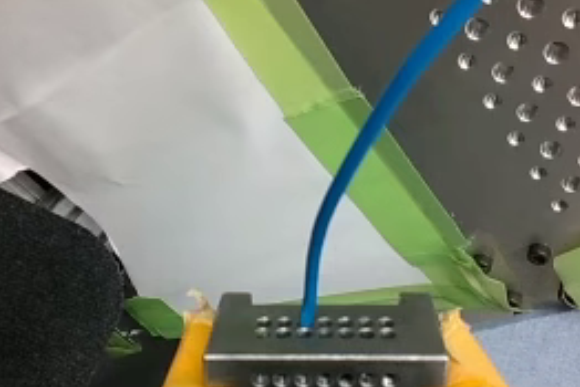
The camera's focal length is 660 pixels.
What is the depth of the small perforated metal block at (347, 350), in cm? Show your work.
Physical span ≈ 4.0 cm
Edges: (206, 350), (443, 350)
Apparent span = 443 − 206 = 237 px
Distance from the camera = focal length × physical span / apparent span = 660 × 4.0 / 237 = 11.1 cm
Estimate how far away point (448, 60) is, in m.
0.252
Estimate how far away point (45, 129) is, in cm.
42.0
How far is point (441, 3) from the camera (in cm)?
23.5
